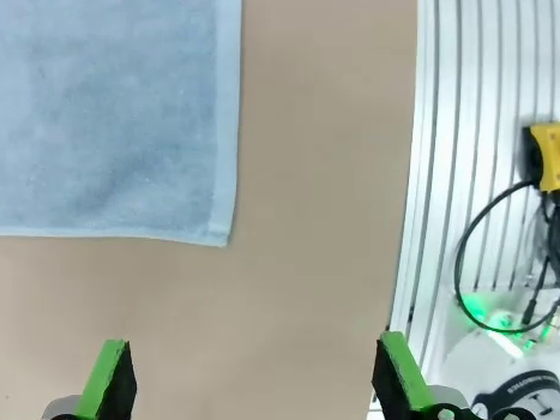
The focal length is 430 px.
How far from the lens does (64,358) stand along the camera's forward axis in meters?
0.381

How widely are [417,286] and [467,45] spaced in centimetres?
30.7

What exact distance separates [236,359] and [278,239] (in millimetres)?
124

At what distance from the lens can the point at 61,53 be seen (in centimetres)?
31.5

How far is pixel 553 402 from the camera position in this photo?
38.3 centimetres

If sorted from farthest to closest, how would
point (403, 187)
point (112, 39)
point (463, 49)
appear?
point (463, 49) → point (403, 187) → point (112, 39)

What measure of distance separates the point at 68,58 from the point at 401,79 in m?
0.274

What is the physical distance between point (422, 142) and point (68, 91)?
0.382m

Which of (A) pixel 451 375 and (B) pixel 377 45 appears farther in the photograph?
(A) pixel 451 375

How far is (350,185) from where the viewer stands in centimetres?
35.8

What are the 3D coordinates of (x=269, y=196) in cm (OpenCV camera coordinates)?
(-0.9, -1.1, 35.6)

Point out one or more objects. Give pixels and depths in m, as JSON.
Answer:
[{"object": "blue towel", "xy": [190, 190], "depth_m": 0.351}]

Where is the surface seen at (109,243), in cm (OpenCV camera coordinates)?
(-14.7, 2.8, 35.6)

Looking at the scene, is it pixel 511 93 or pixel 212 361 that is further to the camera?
pixel 511 93

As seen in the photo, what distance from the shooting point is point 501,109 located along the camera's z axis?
48.9cm

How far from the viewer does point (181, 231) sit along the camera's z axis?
0.358 m

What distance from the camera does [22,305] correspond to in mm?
366

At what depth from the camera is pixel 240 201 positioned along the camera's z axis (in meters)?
0.356
